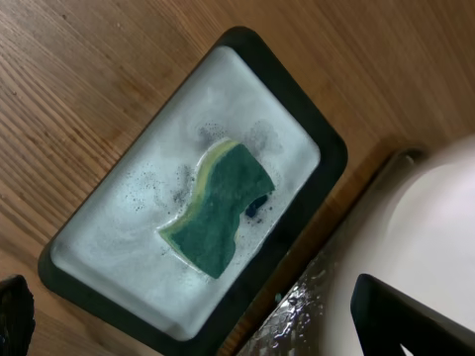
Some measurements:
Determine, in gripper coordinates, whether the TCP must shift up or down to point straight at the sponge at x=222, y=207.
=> Down.
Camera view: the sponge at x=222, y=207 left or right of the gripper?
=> Right.
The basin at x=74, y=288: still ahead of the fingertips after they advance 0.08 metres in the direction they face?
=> Yep.
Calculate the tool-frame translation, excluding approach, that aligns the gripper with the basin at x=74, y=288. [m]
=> 0.105 metres to the left; 0.142 metres down.
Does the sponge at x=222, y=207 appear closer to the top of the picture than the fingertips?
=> Yep.
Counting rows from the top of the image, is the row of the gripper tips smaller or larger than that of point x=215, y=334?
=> Smaller.
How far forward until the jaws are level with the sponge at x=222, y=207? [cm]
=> About 18.5 centimetres.
